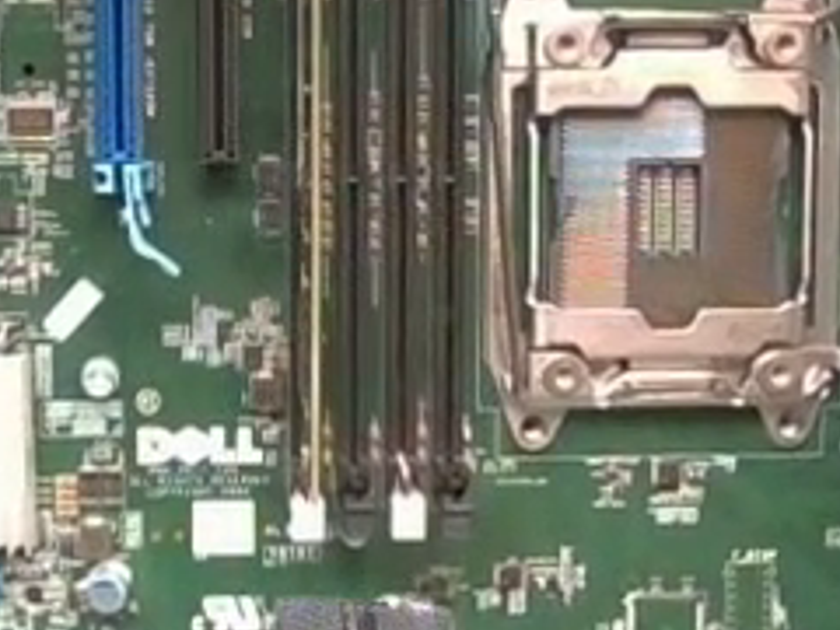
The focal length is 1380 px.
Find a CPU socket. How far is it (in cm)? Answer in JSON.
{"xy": [663, 145], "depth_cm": 29.3}
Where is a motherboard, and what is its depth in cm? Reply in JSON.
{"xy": [365, 169], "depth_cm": 29.2}
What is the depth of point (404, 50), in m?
0.291
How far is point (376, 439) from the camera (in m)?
0.295
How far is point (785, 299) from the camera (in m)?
0.296
